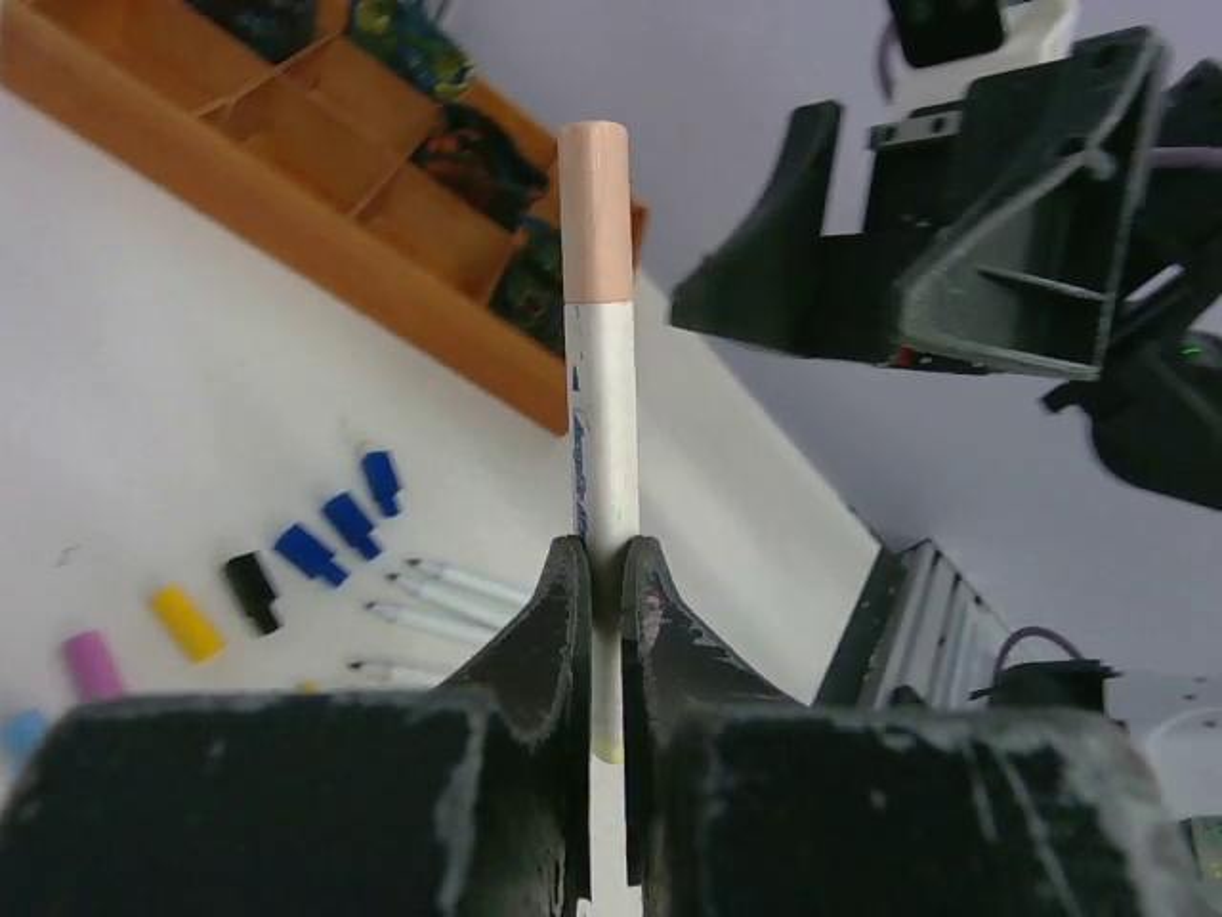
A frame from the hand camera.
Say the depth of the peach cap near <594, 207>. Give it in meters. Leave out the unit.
0.124

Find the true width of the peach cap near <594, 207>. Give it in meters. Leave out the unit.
0.012

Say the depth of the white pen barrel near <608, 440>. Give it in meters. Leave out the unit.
0.132

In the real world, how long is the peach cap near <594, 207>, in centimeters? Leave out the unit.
2.9

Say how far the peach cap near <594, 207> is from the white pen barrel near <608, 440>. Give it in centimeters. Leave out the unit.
4.0

